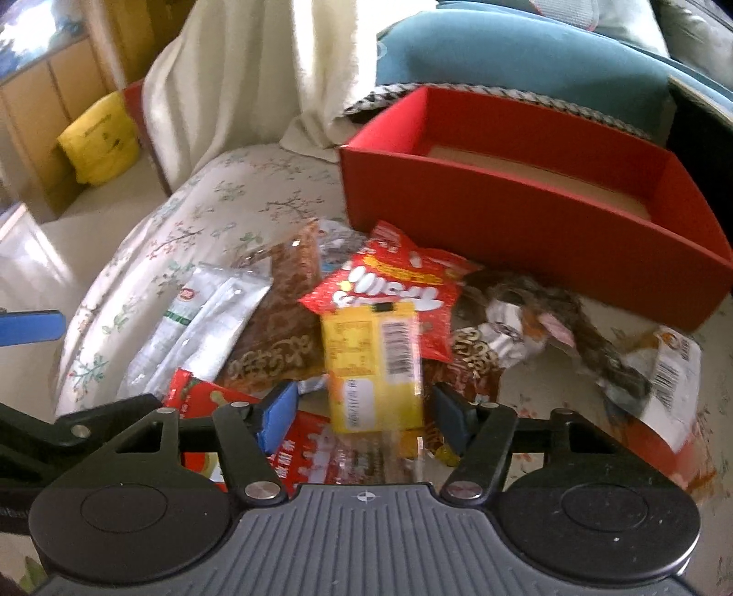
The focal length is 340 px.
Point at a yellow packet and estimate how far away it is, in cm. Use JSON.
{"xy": [372, 348], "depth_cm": 15.5}
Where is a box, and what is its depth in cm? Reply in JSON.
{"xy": [566, 199], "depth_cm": 16.0}
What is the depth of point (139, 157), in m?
1.157
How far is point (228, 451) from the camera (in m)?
0.068
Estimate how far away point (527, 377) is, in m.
0.175
